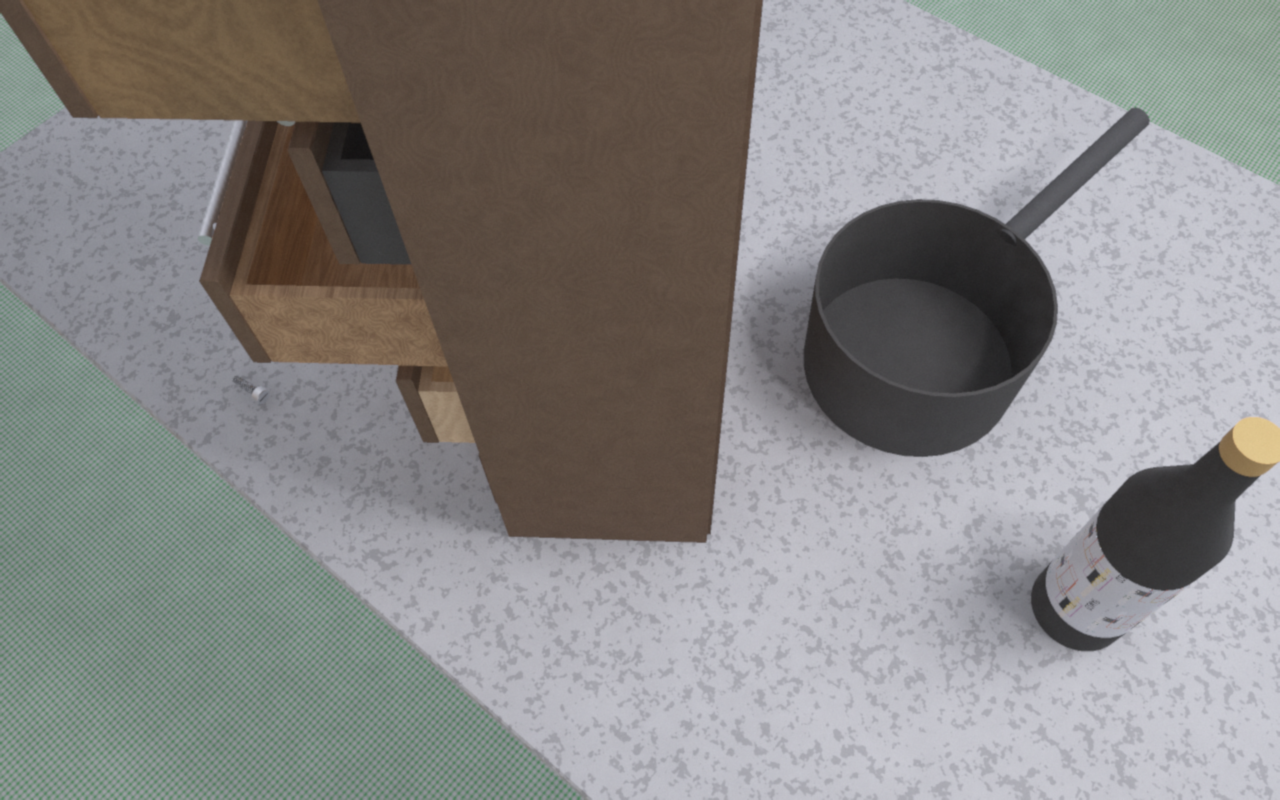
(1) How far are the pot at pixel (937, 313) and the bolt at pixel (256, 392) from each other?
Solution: 25.2 inches
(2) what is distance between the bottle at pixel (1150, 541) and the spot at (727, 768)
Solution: 13.7 inches
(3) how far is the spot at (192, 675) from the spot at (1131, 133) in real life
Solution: 57.7 inches
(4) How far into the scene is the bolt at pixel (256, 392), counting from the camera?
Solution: 37.6 inches
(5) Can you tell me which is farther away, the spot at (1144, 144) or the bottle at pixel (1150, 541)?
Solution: The spot at (1144, 144)
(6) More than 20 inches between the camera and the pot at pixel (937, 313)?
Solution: Yes
